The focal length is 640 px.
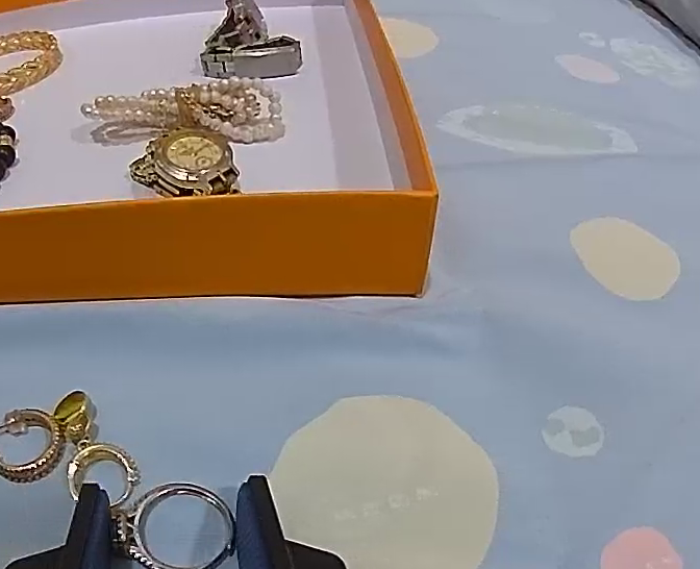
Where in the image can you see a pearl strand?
[202,110]

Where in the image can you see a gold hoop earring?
[41, 444]

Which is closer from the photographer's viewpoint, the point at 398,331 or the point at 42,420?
the point at 42,420

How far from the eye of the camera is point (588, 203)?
196mm

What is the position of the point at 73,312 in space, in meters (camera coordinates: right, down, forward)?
(-0.070, 0.007, 0.154)

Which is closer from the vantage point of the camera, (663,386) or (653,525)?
(653,525)

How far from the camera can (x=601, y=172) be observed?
21.0 cm

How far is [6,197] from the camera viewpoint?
0.192m

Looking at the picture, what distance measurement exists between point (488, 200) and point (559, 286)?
0.038 metres

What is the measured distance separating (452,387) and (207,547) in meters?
0.064

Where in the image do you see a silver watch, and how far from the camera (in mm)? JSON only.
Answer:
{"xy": [254, 48], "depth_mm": 247}

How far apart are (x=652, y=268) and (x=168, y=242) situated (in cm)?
13.6

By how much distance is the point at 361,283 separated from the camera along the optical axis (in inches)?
6.31

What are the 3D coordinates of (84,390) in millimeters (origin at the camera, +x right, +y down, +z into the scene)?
(-61, 24, 139)

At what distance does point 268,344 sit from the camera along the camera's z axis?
5.94 inches

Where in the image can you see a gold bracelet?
(4, 58)

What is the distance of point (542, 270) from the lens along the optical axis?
0.568 ft

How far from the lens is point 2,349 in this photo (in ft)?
0.479

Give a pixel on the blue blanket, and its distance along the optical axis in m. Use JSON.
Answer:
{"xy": [535, 324], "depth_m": 0.159}

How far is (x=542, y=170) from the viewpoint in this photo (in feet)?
0.682

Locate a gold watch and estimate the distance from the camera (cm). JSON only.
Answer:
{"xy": [186, 163], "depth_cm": 17.8}

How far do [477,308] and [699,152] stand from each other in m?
0.140

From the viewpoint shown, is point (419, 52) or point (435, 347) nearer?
point (435, 347)
